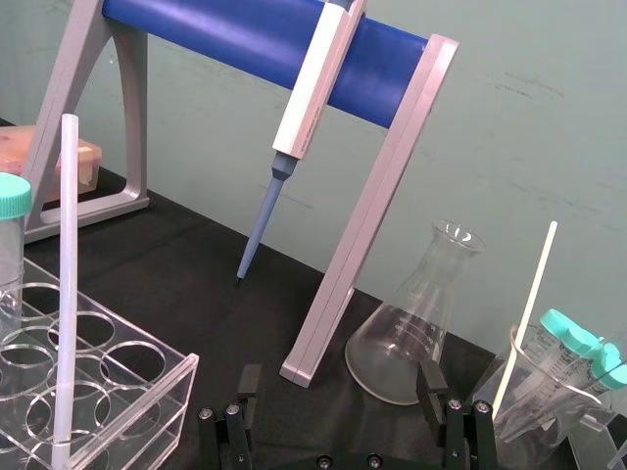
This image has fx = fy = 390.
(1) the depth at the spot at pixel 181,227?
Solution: Looks like 18.4 in.
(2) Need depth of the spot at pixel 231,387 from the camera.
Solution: The spot at pixel 231,387 sits about 11.4 in away.
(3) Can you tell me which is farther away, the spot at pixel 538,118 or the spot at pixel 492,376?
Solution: The spot at pixel 538,118 is more distant.
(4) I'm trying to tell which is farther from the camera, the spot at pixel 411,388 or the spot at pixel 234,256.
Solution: That would be the spot at pixel 234,256.
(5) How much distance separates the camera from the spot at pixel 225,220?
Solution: The camera is 32.9 in from the spot at pixel 225,220.
